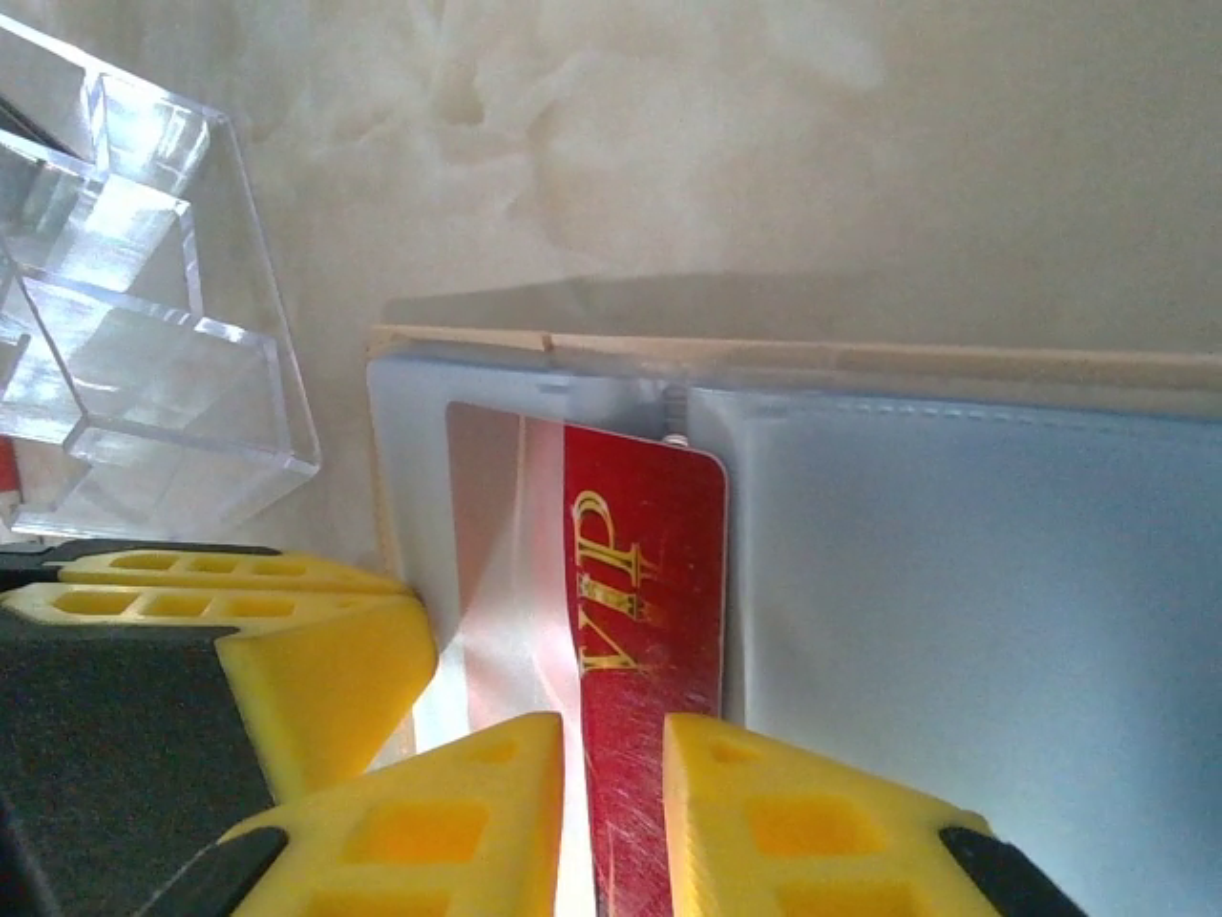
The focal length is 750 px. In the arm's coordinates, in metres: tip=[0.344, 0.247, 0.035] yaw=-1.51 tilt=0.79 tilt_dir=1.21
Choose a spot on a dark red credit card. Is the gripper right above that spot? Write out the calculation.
Dark red credit card: pixel (652, 574)
Spot straight below the gripper: (681, 712)
Error right in the image ≈ -0.005 m
Error up in the image ≈ 0.019 m
Image right, in the arm's axes = (cos(yaw), sin(yaw)) = (cos(-1.51), sin(-1.51)) = (0.061, -0.998)
Image up, in the arm's axes = (-sin(yaw), cos(yaw)) = (0.998, 0.061)
Move = error right × image right + error up × image up = -0.005 × (0.061, -0.998) + 0.019 × (0.998, 0.061) = (0.019, 0.006) m
New position = tip + move = (0.344, 0.247) + (0.019, 0.006) = (0.363, 0.253) m
Distance to move = √(0.019² + 0.006²) = 0.01992 m
Lined up (within 0.02 m)? 0.01992 < 0.02, so yes
